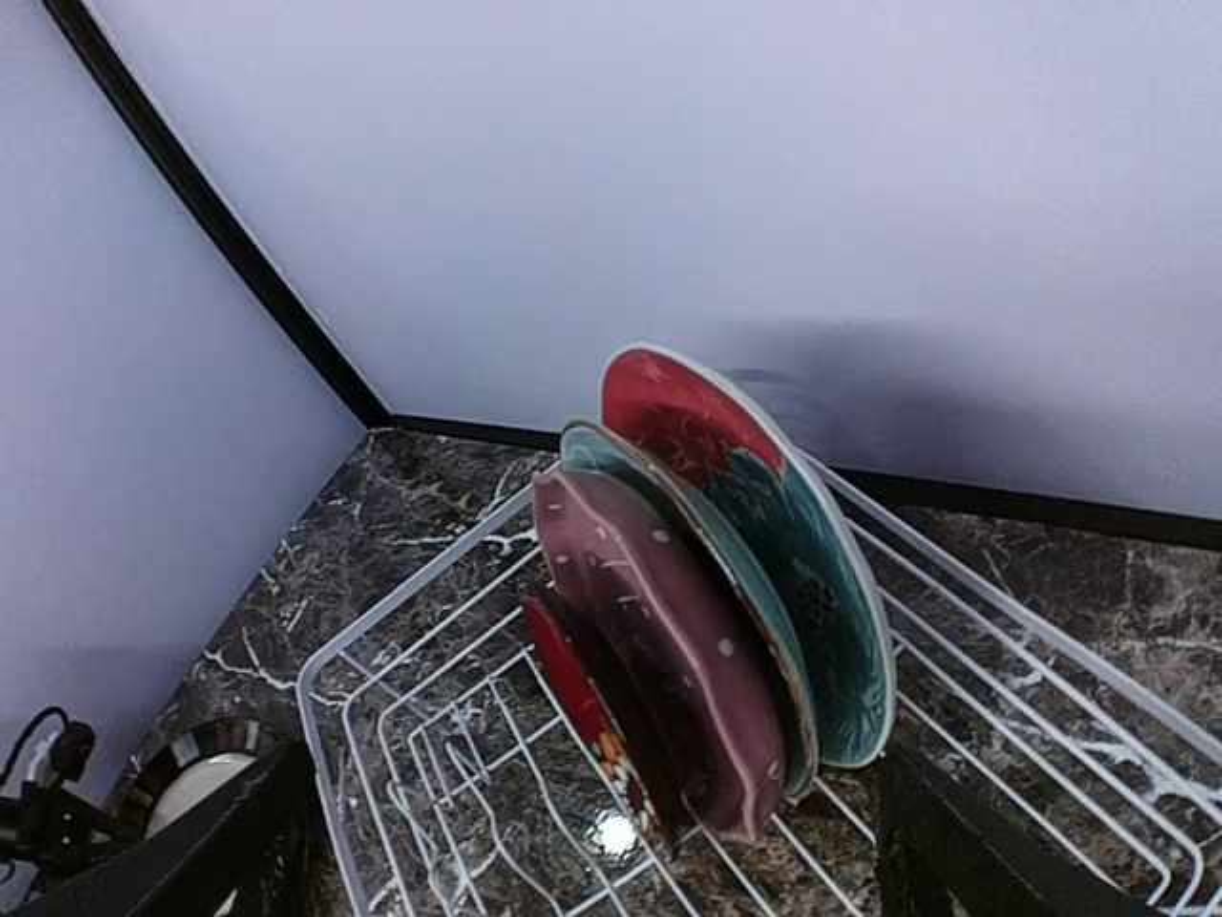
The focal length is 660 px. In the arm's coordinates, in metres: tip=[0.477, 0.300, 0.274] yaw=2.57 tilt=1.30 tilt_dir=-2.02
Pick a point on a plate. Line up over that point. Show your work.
Plate: at (646, 409)
Going straight down, the gripper lands: below the picture
Offset right in the picture ~ -0.012 m
Offset up in the picture ~ 0.200 m
Picture right, in the arm's axes = (cos(yaw), sin(yaw)) = (cos(2.57), sin(2.57)) = (-0.841, 0.541)
Picture up, in the arm's axes = (-sin(yaw), cos(yaw)) = (-0.541, -0.841)
Move = offset right * picture right + offset up * picture up = -0.012 * (-0.841, 0.541) + 0.200 * (-0.541, -0.841) = (-0.098, -0.175) m
Goal = tip + move = (0.477, 0.300) + (-0.098, -0.175) = (0.379, 0.125) m
Length of the move = sqrt((-0.098)**2 + (-0.175)**2) = 0.201 m
Lined up to begin with (within 0.02 m)? 0.201 >= 0.02, so no
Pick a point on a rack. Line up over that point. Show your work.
Rack: at (468, 803)
Going straight down, the gripper lands: below the picture
Offset right in the picture ~ -0.209 m
Offset up in the picture ~ 0.097 m
Picture right, in the arm's axes = (cos(yaw), sin(yaw)) = (cos(2.57), sin(2.57)) = (-0.841, 0.541)
Picture up, in the arm's axes = (-sin(yaw), cos(yaw)) = (-0.541, -0.841)
Move = offset right * picture right + offset up * picture up = -0.209 * (-0.841, 0.541) + 0.097 * (-0.541, -0.841) = (0.123, -0.195) m
Goal = tip + move = (0.477, 0.300) + (0.123, -0.195) = (0.600, 0.105) m
Length of the move = sqrt(0.123**2 + (-0.195)**2) = 0.231 m
Lined up to begin with (within 0.02 m)? 0.231 >= 0.02, so no
